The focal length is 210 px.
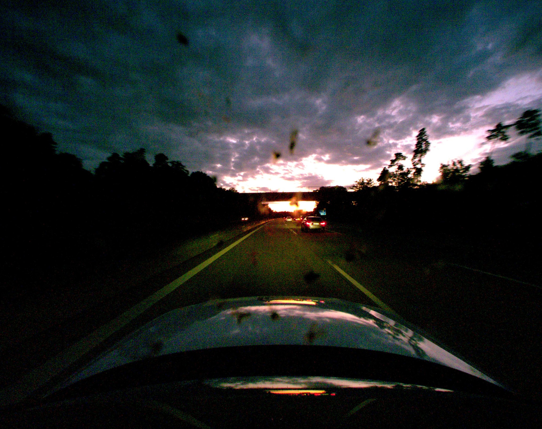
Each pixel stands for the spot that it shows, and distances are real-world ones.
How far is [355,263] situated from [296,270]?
6.74 ft

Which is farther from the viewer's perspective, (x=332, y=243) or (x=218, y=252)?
(x=332, y=243)

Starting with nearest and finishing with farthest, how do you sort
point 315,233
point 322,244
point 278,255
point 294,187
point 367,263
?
point 367,263, point 278,255, point 322,244, point 315,233, point 294,187

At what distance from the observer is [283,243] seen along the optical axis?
11685 millimetres

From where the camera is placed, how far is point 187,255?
7682 millimetres

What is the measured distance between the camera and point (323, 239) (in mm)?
13200

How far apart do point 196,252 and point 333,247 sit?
605cm

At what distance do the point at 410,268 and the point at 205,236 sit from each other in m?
8.26

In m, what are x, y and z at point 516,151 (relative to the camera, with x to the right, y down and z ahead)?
(50.62, -12.78, 43.95)

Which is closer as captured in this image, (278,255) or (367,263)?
(367,263)

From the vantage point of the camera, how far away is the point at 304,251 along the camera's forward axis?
8955 millimetres

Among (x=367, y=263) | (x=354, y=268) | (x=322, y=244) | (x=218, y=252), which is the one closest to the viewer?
(x=354, y=268)

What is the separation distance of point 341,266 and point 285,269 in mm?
1697

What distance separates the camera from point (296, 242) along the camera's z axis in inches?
480

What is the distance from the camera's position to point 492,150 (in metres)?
65.8

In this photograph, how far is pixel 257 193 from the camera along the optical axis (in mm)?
44039

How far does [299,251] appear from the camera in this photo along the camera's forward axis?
29.5 feet

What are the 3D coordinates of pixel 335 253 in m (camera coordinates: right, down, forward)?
(2.50, 1.49, 8.25)

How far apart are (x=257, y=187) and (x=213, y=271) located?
39.0m

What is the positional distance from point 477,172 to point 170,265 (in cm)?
8295

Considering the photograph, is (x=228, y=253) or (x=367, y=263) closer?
(x=367, y=263)

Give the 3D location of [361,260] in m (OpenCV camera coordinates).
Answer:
(2.98, 1.47, 7.01)

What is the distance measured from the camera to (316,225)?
18.2 m
